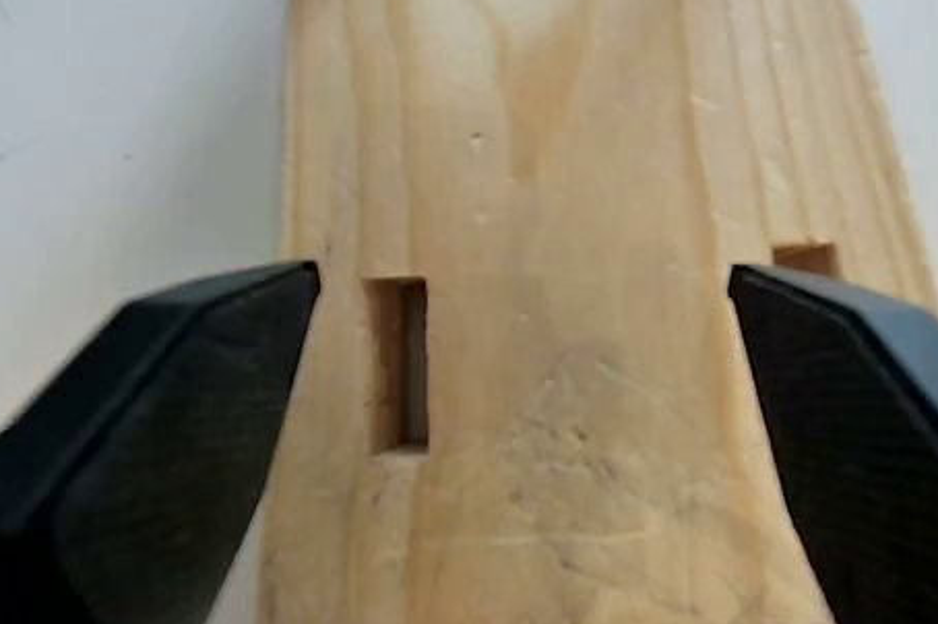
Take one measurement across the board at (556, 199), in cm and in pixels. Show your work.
True size ≈ 13.0 cm
Opposite edges: (285, 185), (912, 218)
Size in the image = √((912 - 285)² + (218 - 185)²) = 628 px
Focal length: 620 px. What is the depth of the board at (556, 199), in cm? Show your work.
Distance from the camera = focal length · true size / size in the image = 620 · 13.0 / 628 = 12.8 cm
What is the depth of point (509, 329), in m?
0.12
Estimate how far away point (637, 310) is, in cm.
12.2
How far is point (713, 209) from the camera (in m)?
0.13
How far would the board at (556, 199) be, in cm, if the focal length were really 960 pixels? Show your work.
Distance from the camera = focal length · true size / size in the image = 960 · 13.0 / 628 = 19.9 cm
